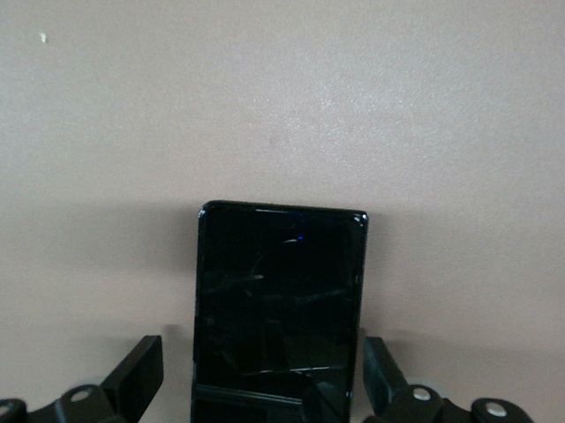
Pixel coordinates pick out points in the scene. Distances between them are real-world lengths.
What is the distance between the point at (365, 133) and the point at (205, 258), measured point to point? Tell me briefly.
About 0.086 m apart.
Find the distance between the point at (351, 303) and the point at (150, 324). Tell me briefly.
Around 0.094 m.
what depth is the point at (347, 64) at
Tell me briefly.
Roughly 0.142 m from the viewpoint.
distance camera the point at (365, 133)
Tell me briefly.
The depth is 0.145 m.
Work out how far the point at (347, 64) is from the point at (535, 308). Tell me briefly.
Close to 0.133 m.
